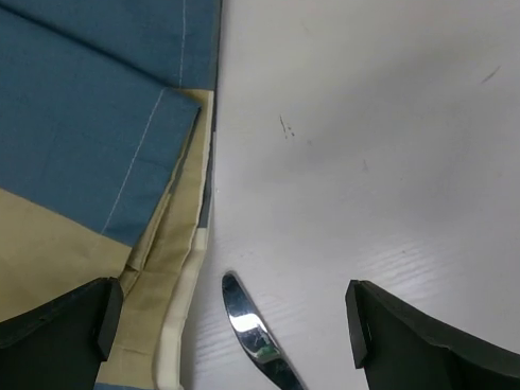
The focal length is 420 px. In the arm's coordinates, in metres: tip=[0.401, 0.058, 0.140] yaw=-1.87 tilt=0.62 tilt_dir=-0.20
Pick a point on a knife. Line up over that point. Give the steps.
Knife: at (254, 336)
Spot straight below the gripper: (254, 217)
Error right in the picture ≈ 0.000 m
Error up in the picture ≈ -0.086 m
Picture right, in the arm's axes = (cos(yaw), sin(yaw)) = (cos(-1.87), sin(-1.87)) = (-0.295, -0.956)
Picture up, in the arm's axes = (-sin(yaw), cos(yaw)) = (0.956, -0.295)
Move = error right · picture right + error up · picture up = 0.000 · (-0.295, -0.956) + (-0.086) · (0.956, -0.295) = (-0.082, 0.025) m
Goal = tip + move = (0.401, 0.058) + (-0.082, 0.025) = (0.319, 0.083) m
Length of the move = √((-0.082)² + 0.025²) = 0.086 m
Lined up before the move (within 0.02 m)? 0.086 ≥ 0.02, so no
